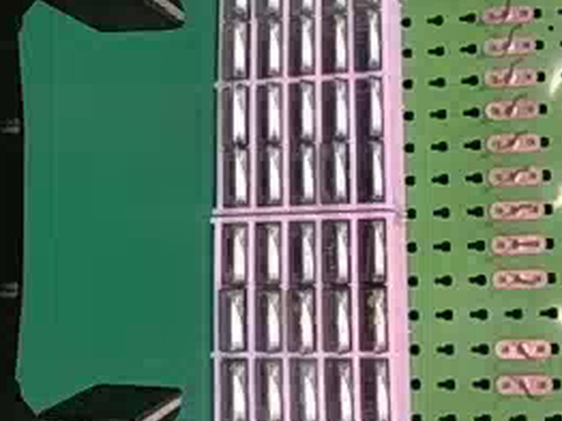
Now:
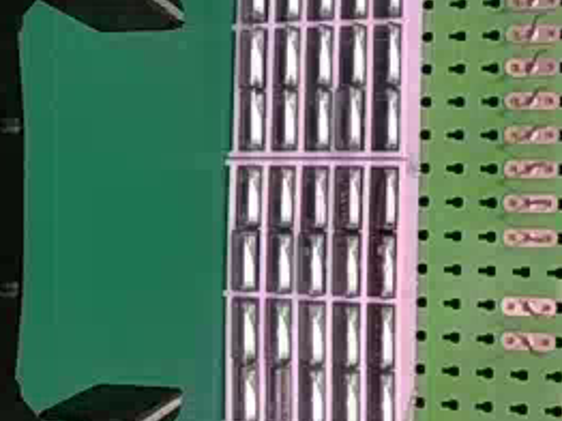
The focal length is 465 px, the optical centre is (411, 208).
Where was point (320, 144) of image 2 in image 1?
[306, 199]
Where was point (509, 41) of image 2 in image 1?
[488, 86]
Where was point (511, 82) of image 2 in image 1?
[492, 125]
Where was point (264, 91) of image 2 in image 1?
[248, 147]
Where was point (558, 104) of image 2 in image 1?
[540, 145]
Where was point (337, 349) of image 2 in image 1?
[331, 407]
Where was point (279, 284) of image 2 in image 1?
[269, 343]
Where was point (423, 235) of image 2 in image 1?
[413, 281]
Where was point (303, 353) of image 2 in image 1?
[296, 413]
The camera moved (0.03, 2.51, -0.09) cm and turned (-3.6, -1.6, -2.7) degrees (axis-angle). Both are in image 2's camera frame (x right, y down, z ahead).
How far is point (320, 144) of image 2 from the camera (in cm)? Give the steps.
Match in image 1: (306, 199)
Lens distortion: small
Without the rotation = (306, 199) rotated by (3.6, 1.6, 2.7) degrees = (320, 165)
Shift in y = 165 - 144 = 21 px
Pixels from centre = 165 - 208 = -43 px
Depth = (focal length * move down - pixels from centre * move ahead) / shift = (465 * 2.51 - (-43) * (-0.09)) / 21 = (1167.15 - 3.87) / 21 = 1163.28 / 21 = 55.4 cm
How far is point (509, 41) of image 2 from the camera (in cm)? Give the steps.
Match in image 1: (488, 86)
Lens distortion: small
Without the rotation = (488, 86) rotated by (3.6, 1.6, 2.7) degrees = (509, 58)
Shift in y = 58 - 41 = 17 px
Pixels from centre = 58 - 208 = -150 px
Depth = (focal length * move down - pixels from centre * move ahead) / shift = (465 * 2.51 - (-150) * (-0.09)) / 17 = (1167.15 - 13.5) / 17 = 1153.65 / 17 = 67.9 cm
